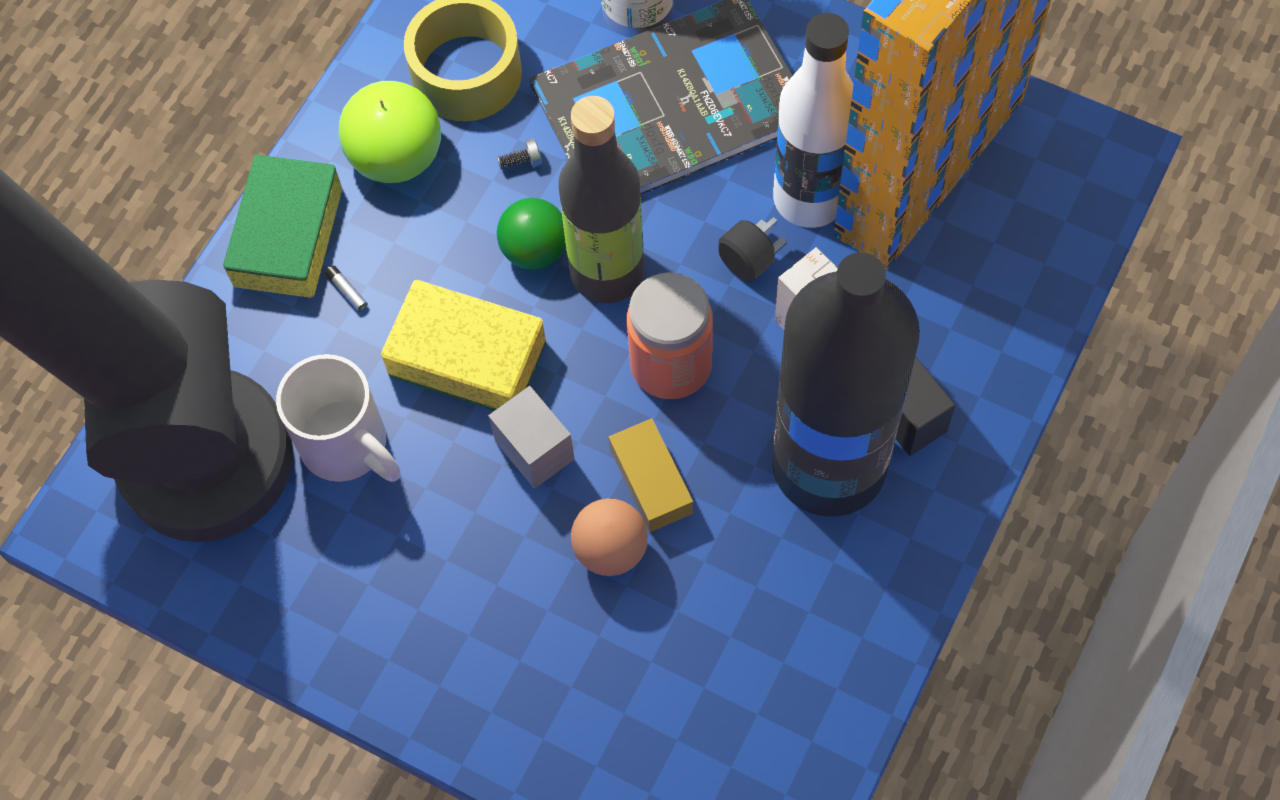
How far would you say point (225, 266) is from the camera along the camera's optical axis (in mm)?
1501

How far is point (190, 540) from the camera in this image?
4.726 feet

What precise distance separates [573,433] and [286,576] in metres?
0.24

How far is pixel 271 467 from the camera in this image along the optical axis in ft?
4.70

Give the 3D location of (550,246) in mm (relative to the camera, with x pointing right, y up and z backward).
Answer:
(-70, 120, -1493)

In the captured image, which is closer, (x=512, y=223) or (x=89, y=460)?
(x=89, y=460)

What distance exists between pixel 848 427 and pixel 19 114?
66.80 inches

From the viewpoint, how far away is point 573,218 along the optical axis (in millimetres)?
1407

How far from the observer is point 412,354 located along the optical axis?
146.0 cm

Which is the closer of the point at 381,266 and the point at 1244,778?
the point at 381,266

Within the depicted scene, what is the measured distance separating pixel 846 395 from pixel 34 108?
1.72 meters

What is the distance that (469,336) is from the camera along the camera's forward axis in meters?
1.47

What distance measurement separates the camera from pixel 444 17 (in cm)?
159.3

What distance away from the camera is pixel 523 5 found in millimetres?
1636

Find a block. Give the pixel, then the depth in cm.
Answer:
[651, 475], 143.0 cm

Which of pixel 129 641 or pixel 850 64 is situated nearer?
pixel 850 64

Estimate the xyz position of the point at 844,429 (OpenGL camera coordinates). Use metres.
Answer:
(0.138, -0.020, -1.286)

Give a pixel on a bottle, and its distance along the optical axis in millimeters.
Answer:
(842, 386), 1226 millimeters

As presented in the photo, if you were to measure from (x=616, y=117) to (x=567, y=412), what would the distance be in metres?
0.26
